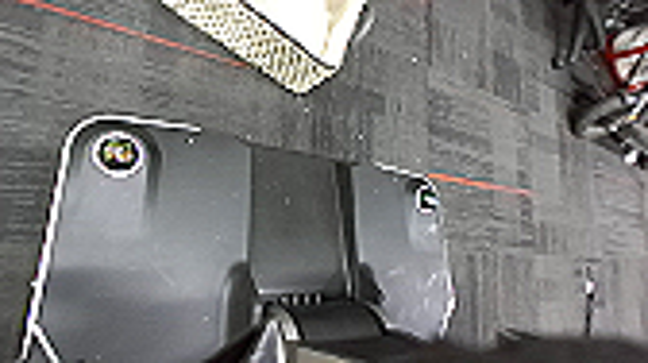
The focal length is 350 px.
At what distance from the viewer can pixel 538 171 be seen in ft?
4.897

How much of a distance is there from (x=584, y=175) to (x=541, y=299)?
758mm

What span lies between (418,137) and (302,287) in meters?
0.743

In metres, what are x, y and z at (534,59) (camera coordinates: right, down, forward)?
(1.001, -0.612, 1.602)

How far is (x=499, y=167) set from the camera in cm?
134.0

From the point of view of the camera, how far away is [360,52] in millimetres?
1033

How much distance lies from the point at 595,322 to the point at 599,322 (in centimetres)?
3.9

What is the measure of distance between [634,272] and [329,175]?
223.2 cm

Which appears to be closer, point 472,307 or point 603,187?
point 472,307

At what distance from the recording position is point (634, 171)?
2.118 metres

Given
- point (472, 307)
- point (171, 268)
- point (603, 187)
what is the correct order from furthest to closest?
point (603, 187) > point (472, 307) > point (171, 268)

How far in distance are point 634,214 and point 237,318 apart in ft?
8.276

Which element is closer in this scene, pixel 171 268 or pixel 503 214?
pixel 171 268

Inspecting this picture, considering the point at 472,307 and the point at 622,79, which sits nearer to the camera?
the point at 472,307

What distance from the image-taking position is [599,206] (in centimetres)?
178.8

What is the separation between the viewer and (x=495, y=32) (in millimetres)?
1449

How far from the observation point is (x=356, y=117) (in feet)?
3.261

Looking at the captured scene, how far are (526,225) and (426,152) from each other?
61.5 cm

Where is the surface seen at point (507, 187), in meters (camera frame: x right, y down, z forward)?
(0.738, -0.015, 1.354)

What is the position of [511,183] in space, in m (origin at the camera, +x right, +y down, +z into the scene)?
(0.762, -0.030, 1.371)

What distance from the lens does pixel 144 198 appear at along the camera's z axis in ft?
1.407

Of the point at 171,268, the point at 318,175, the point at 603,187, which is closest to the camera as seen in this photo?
the point at 171,268

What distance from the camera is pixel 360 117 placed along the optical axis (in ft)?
3.292
